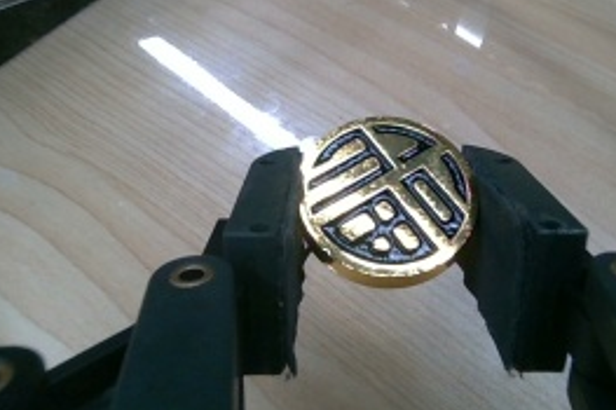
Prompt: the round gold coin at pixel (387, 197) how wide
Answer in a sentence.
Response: I'd put it at 1.1 in.

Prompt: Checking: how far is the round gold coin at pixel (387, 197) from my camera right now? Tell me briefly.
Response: Maybe 3.3 in.

